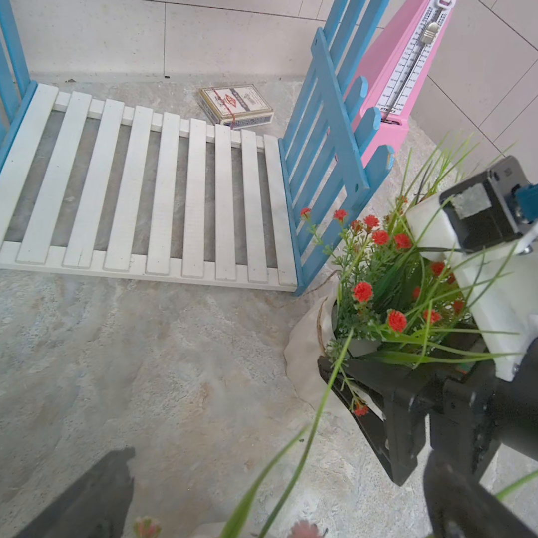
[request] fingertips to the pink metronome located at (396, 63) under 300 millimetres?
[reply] no
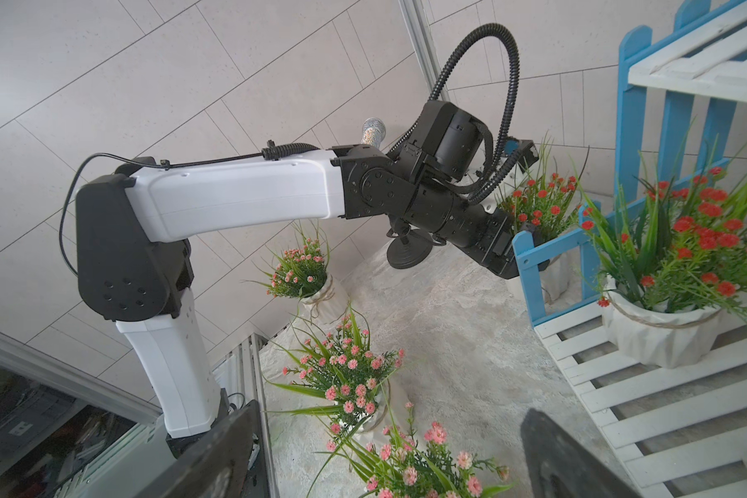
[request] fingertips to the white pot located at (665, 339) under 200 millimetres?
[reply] no
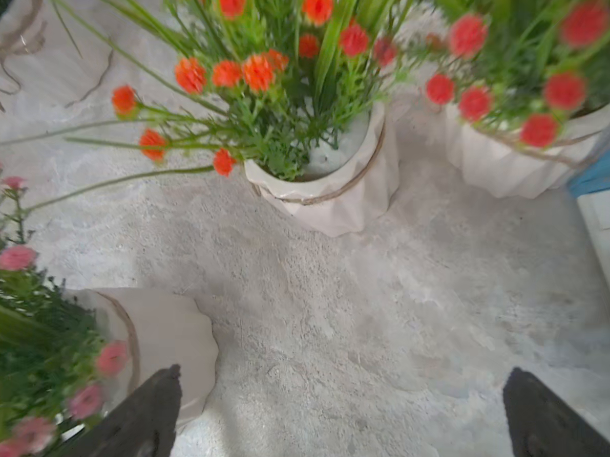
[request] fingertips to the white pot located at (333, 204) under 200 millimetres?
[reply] yes
